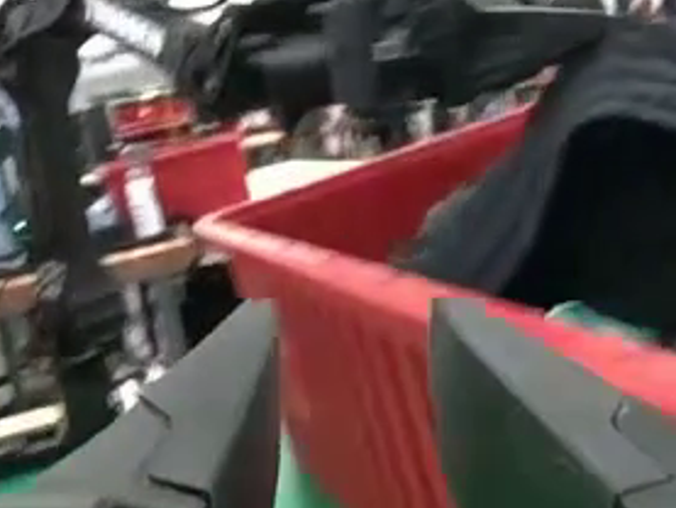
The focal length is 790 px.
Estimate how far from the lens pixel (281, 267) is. 42.1 cm
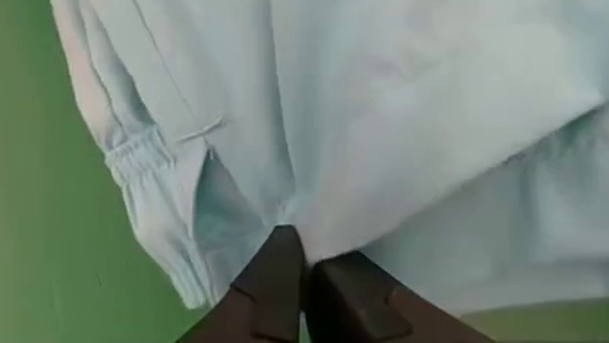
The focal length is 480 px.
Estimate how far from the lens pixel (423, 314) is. 6.8 cm
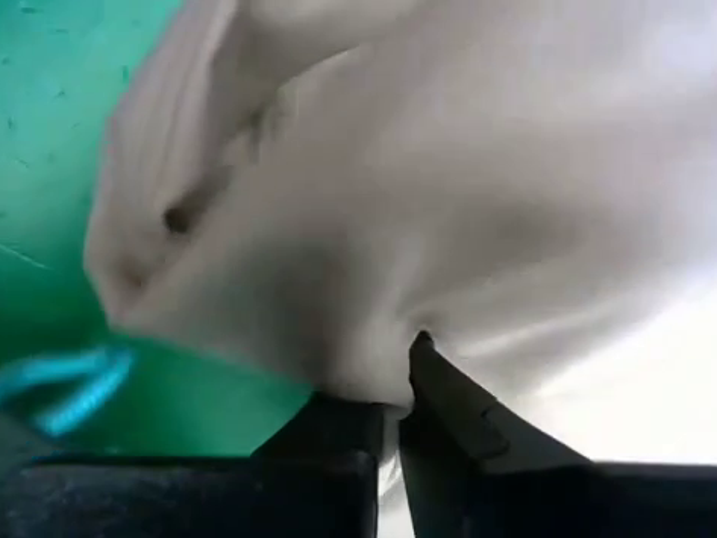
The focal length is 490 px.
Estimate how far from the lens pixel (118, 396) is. 13.5 cm
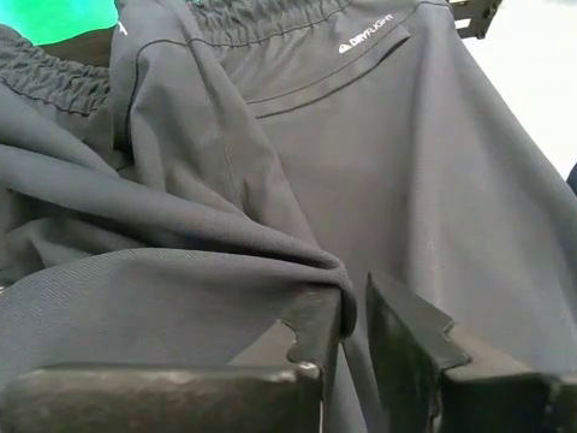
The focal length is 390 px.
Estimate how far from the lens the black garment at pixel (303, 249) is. 16.3 cm
